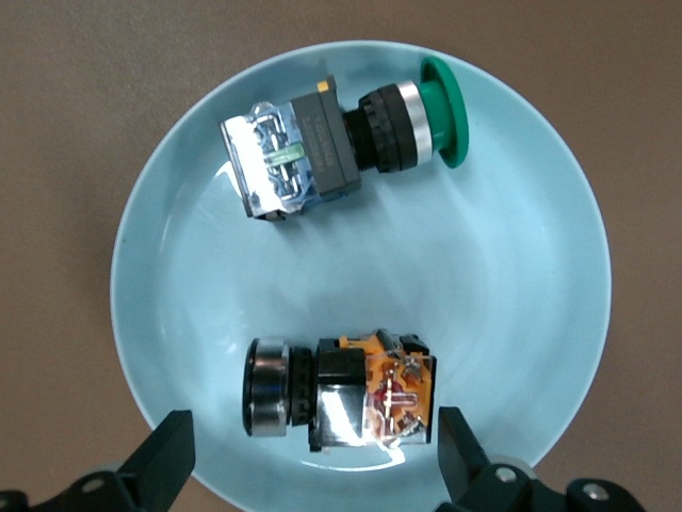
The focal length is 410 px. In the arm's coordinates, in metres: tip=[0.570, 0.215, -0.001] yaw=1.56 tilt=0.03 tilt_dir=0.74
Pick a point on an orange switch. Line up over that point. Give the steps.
Orange switch: pixel (340, 392)
Spot straight below the gripper: (318, 416)
Offset right in the image ≈ 0.009 m
Offset up in the image ≈ 0.019 m
Image right, in the arm's axes = (cos(yaw), sin(yaw)) = (cos(1.56), sin(1.56)) = (0.011, 1.000)
Image up, in the arm's axes = (-sin(yaw), cos(yaw)) = (-1.000, 0.011)
Move = offset right * image right + offset up * image up = 0.009 * (0.011, 1.000) + 0.019 * (-1.000, 0.011) = (-0.019, 0.009) m
New position = tip + move = (0.570, 0.215) + (-0.019, 0.009) = (0.551, 0.224) m
Length of the move = sqrt((-0.019)^2 + 0.009^2) = 0.021 m
Lined up to begin with (within 0.02 m)? 0.021 >= 0.02, so no
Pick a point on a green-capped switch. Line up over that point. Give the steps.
Green-capped switch: pixel (336, 144)
Spot straight below the gripper: (318, 416)
Offset right in the image ≈ 0.009 m
Offset up in the image ≈ 0.102 m
Image right, in the arm's axes = (cos(yaw), sin(yaw)) = (cos(1.56), sin(1.56)) = (0.011, 1.000)
Image up, in the arm's axes = (-sin(yaw), cos(yaw)) = (-1.000, 0.011)
Move = offset right * image right + offset up * image up = 0.009 * (0.011, 1.000) + 0.102 * (-1.000, 0.011) = (-0.102, 0.010) m
New position = tip + move = (0.570, 0.215) + (-0.102, 0.010) = (0.468, 0.225) m
Length of the move = sqrt((-0.102)^2 + 0.010^2) = 0.102 m
Lined up to begin with (within 0.02 m)? 0.102 >= 0.02, so no
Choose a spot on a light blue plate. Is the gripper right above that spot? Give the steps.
Light blue plate: pixel (501, 277)
Spot straight below the gripper: (318, 416)
Offset right in the image ≈ 0.075 m
Offset up in the image ≈ 0.053 m
Image right, in the arm's axes = (cos(yaw), sin(yaw)) = (cos(1.56), sin(1.56)) = (0.011, 1.000)
Image up, in the arm's axes = (-sin(yaw), cos(yaw)) = (-1.000, 0.011)
Move = offset right * image right + offset up * image up = 0.075 * (0.011, 1.000) + 0.053 * (-1.000, 0.011) = (-0.052, 0.076) m
New position = tip + move = (0.570, 0.215) + (-0.052, 0.076) = (0.518, 0.291) m
Length of the move = sqrt((-0.052)^2 + 0.076^2) = 0.092 m
Lined up (within 0.02 m)? 0.092 >= 0.02, so no
